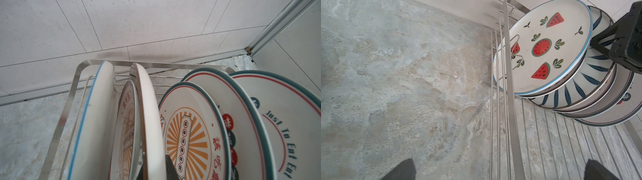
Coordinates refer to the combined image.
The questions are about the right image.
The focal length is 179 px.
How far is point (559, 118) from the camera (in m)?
0.438
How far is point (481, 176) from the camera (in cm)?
25.2
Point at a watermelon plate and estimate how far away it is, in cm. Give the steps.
Location: (543, 45)
Edges: (533, 55), (549, 39)
Apparent size = sqrt((549 - 533)^2 + (55 - 39)^2) = 23 px
True size ≈ 3.9 cm
Distance = focal length * true size / apparent size = 179 * 3.9 / 23 = 30.4 cm
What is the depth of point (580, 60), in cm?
26.7
